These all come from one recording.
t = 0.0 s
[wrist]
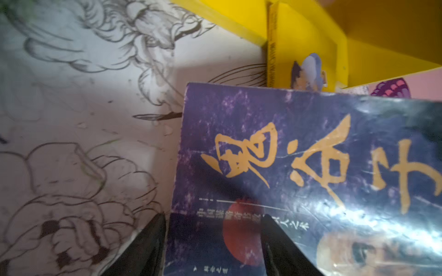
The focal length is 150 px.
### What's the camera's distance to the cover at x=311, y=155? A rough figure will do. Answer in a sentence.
Its depth is about 93mm.

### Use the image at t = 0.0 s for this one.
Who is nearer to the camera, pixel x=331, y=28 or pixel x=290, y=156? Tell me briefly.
Closer: pixel x=290, y=156

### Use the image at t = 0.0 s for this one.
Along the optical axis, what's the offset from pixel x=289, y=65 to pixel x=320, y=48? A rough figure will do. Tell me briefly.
Something like 37mm.

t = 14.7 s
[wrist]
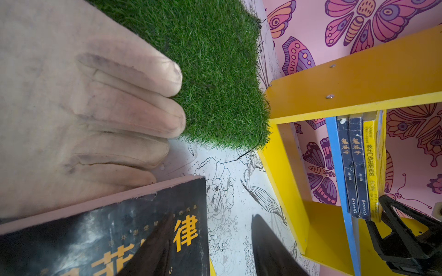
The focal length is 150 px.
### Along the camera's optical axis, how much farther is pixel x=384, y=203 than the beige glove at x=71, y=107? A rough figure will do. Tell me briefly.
Approximately 155mm.

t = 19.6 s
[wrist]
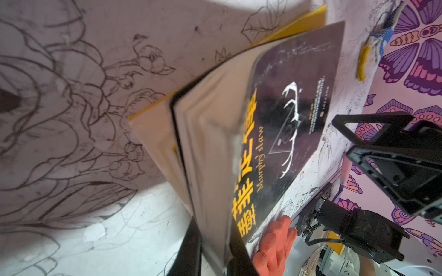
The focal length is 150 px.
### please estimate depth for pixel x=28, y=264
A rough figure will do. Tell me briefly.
Approximately 77mm.

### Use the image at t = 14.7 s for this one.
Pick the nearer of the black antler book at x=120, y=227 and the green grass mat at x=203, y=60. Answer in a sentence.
The black antler book is nearer the lens.

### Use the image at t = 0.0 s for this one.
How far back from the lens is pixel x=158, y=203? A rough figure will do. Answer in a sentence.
I'd say 106mm.

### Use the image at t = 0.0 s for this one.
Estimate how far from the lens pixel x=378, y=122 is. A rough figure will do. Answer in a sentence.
I'd say 95mm.

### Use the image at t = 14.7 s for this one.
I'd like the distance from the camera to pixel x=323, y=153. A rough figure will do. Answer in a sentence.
Its depth is about 603mm.

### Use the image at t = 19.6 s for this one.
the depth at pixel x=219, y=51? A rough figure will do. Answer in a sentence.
It's roughly 110mm from the lens.

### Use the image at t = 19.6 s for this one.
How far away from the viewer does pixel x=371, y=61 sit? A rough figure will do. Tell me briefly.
Maybe 361mm.

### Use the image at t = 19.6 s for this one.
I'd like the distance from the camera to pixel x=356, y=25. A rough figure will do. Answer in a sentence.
Pixel x=356, y=25 sits about 261mm away.

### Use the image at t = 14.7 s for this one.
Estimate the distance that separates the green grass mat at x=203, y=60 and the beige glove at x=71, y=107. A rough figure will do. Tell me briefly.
Somewhere around 153mm.

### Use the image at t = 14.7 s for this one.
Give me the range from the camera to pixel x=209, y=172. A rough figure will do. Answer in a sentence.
It's roughly 231mm from the lens.

